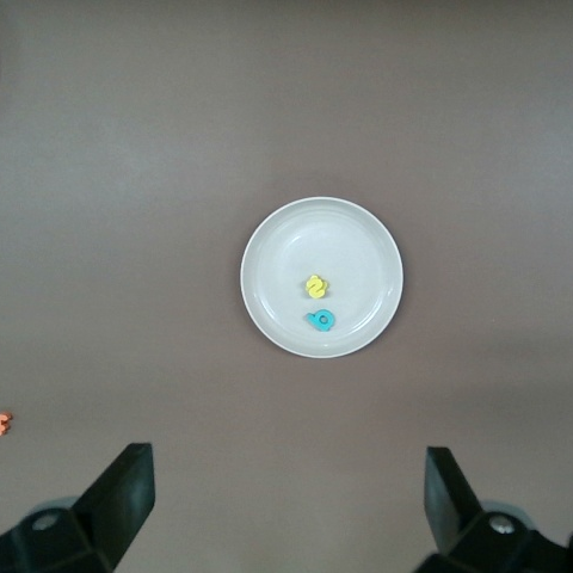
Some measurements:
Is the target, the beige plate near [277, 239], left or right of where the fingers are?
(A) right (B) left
B
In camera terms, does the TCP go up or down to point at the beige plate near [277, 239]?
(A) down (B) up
B
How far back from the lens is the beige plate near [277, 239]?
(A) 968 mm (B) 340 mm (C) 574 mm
C
